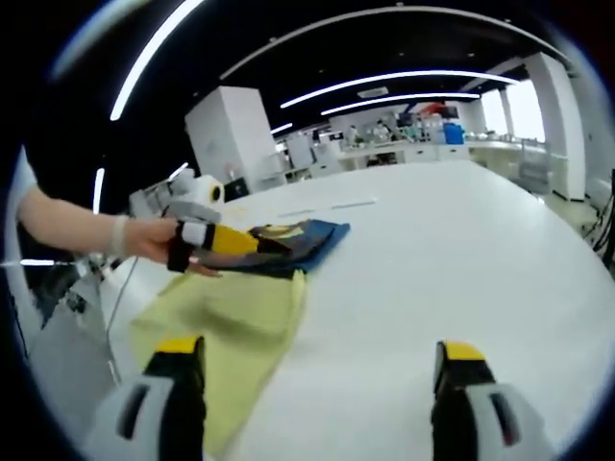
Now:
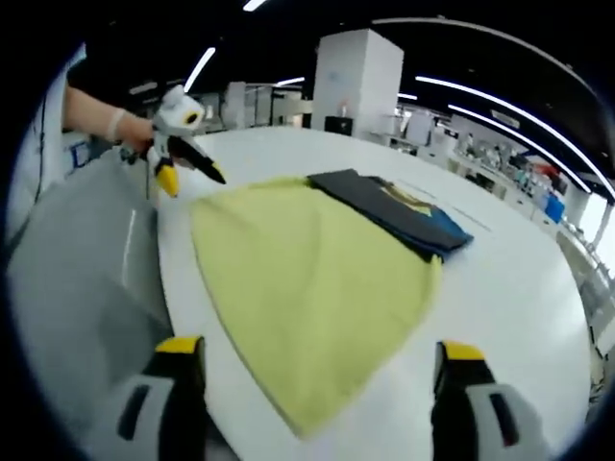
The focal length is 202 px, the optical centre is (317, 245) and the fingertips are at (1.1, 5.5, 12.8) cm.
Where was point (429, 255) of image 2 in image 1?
[292, 274]
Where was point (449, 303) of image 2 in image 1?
[320, 304]
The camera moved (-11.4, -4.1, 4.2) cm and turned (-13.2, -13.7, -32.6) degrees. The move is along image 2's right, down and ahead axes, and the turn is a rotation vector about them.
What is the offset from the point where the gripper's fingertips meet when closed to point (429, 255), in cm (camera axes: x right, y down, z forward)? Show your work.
Same point in image 1: (292, 274)
Lens distortion: too large to triangulate
Depth ≈ 24.0 cm
Right of the camera ≈ 14.9 cm
Down from the camera ≈ 1.4 cm
Offset = (right, down, depth) - fingertips = (14.9, 1.4, 24.0) - (1.1, 5.5, 12.8) = (13.8, -4.1, 11.2) cm
Would the fingertips close on that exact spot? no
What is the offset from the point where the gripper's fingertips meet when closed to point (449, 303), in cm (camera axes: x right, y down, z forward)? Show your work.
Same point in image 1: (320, 304)
Lens distortion: too large to triangulate
Depth ≈ 18.2 cm
Right of the camera ≈ 14.6 cm
Down from the camera ≈ 6.4 cm
Offset = (right, down, depth) - fingertips = (14.6, 6.4, 18.2) - (1.1, 5.5, 12.8) = (13.5, 0.9, 5.4) cm
Would the fingertips close on that exact spot? no
